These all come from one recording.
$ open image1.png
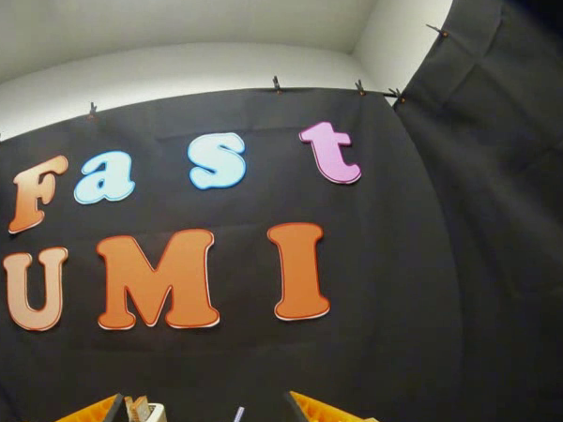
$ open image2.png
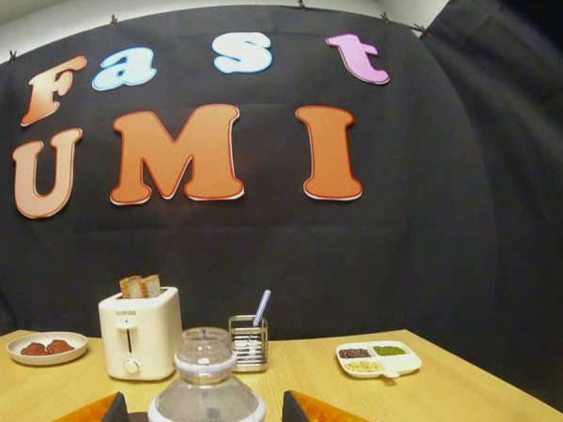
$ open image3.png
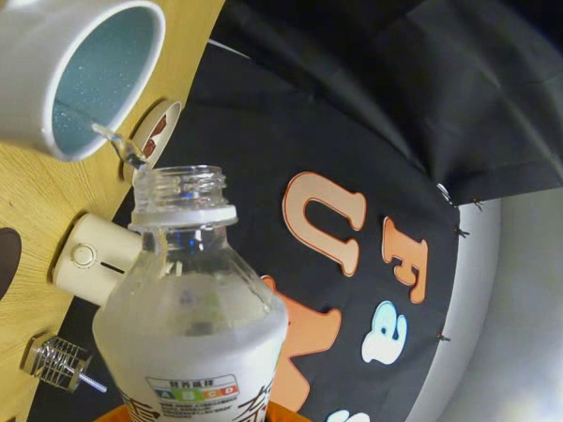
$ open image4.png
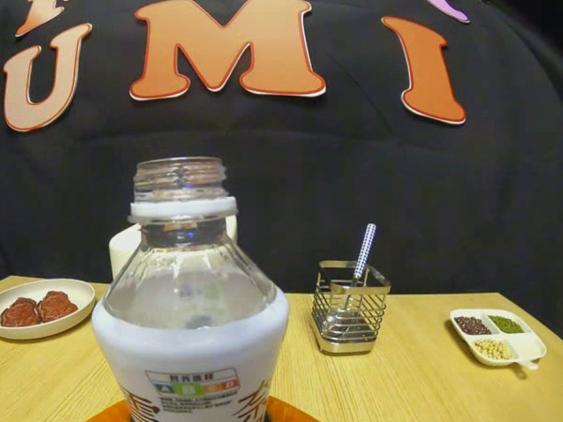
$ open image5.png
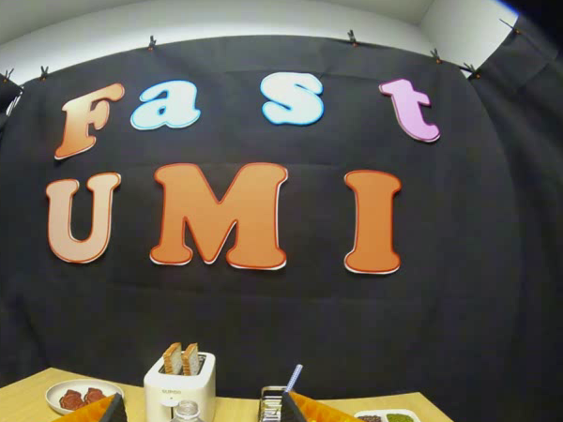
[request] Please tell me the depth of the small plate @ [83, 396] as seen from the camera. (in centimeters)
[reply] 46.6
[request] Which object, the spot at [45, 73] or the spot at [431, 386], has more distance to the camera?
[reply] spot at [45, 73]
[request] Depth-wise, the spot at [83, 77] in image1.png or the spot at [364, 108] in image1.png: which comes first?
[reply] spot at [364, 108] in image1.png
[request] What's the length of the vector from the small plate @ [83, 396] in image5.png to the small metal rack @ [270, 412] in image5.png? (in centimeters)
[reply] 44.3
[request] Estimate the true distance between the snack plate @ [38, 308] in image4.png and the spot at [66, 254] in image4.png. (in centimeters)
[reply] 22.8
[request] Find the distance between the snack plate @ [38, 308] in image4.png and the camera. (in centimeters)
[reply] 32.2
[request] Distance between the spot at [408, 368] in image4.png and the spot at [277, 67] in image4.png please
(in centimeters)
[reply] 53.1
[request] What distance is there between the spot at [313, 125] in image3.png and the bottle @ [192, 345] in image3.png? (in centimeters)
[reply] 102.5
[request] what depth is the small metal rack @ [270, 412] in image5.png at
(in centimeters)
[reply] 46.4
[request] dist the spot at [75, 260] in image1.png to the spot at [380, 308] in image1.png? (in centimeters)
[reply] 90.3
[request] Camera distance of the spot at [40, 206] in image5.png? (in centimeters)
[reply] 77.9
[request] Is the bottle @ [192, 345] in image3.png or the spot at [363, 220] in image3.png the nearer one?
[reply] bottle @ [192, 345] in image3.png
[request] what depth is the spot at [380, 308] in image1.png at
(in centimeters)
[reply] 78.7
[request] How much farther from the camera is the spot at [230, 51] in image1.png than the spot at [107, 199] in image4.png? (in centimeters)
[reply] 151.4
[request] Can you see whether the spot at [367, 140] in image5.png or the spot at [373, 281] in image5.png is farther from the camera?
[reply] spot at [367, 140] in image5.png
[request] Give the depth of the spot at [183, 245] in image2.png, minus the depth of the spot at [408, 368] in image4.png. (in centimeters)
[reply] 41.8
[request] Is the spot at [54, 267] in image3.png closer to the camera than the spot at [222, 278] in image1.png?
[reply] yes
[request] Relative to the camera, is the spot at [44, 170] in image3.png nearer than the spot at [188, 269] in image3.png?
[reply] no
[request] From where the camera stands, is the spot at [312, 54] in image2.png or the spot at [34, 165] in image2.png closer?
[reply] spot at [34, 165] in image2.png
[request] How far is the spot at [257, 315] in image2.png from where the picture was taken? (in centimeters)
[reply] 52.6
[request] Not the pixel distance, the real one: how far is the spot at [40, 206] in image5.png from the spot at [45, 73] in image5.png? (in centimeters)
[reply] 89.4
